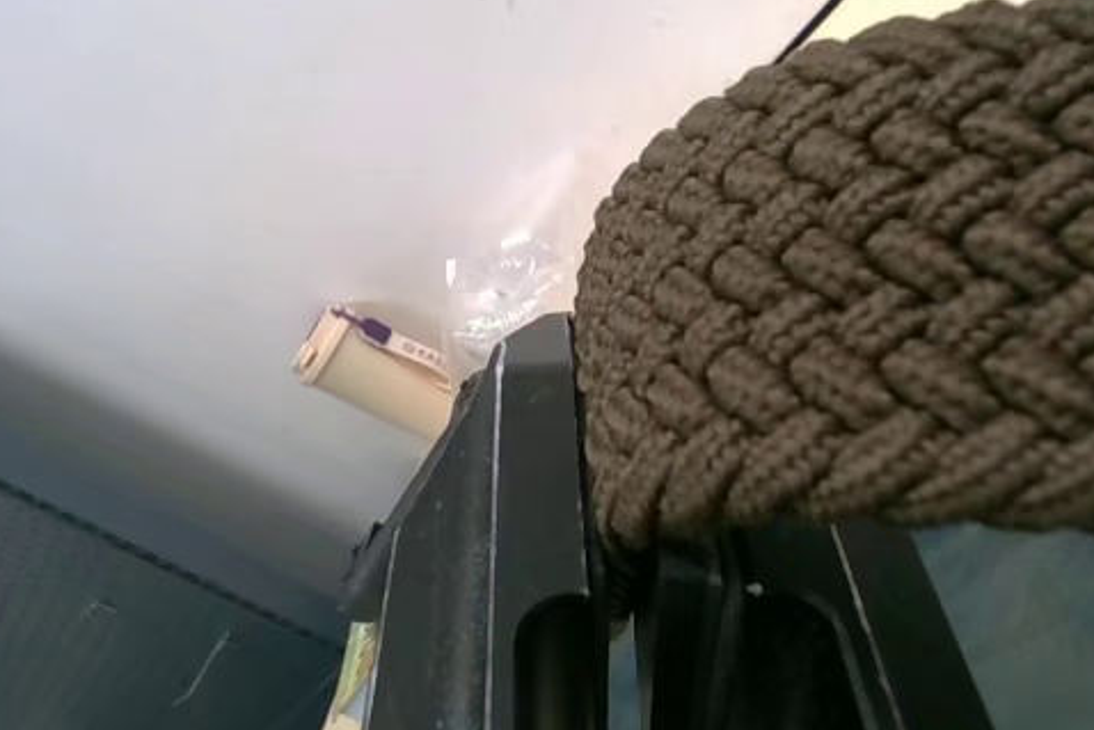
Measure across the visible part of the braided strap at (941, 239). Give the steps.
True span ≈ 3.6 cm
Edges: (938, 20), (946, 521)
Span in pixels = √((946 - 938)² + (521 - 20)²) = 501 px
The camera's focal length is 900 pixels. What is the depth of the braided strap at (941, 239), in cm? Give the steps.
Depth = focal length × true span / span in pixels = 900 × 3.6 / 501 = 6.5 cm
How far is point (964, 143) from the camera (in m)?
0.062
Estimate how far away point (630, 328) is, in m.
0.070
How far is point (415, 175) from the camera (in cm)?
83.6
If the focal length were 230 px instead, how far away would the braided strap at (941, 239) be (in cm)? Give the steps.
Depth = focal length × true span / span in pixels = 230 × 3.6 / 501 = 1.7 cm
